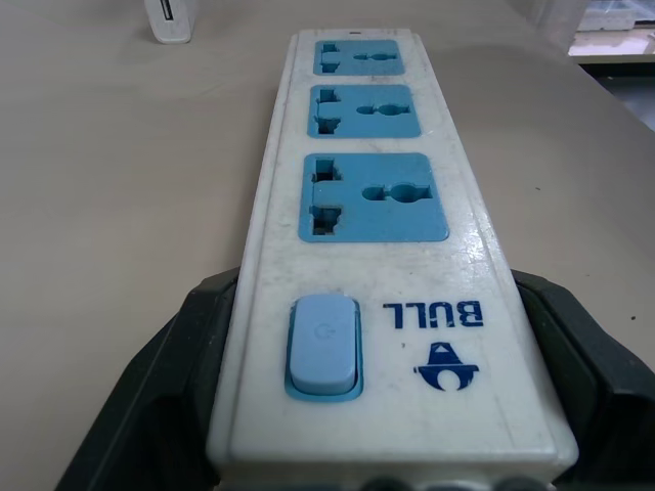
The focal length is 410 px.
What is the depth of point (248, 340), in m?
0.070
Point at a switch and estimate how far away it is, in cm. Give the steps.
Location: (323, 324)
Edges: (321, 395), (324, 295)
Apparent span = sqrt((324 - 321)^2 + (395 - 295)^2) = 100 px
Real span: about 1.7 cm
Distance from the camera = focal length * real span / apparent span = 410 * 1.7 / 100 = 7.0 cm
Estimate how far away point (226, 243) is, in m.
0.129
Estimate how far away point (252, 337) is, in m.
0.070
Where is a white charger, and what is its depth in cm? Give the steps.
Location: (171, 17)
Edges: (149, 21), (193, 21)
Apparent span = 193 - 149 = 44 px
Real span: about 2.4 cm
Distance from the camera = focal length * real span / apparent span = 410 * 2.4 / 44 = 22.4 cm
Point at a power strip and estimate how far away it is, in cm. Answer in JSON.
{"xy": [383, 357], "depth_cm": 6.7}
